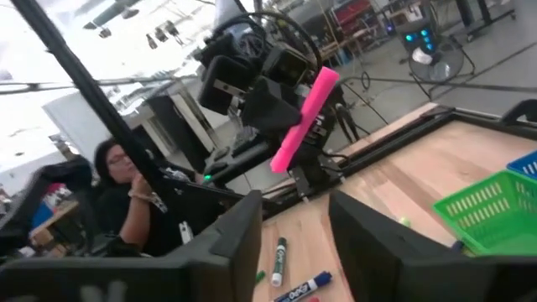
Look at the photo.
To point right at the pink marker at pixel (327, 79), I need to shift 5 cm to the right and 3 cm up.
In the end effector's own frame, reaching the blue marker at pixel (320, 281) takes a move of 7 cm to the right, 29 cm down and 24 cm forward.
Along where the gripper points, the separation between its tips and the pink marker at pixel (327, 79) is 18 cm.
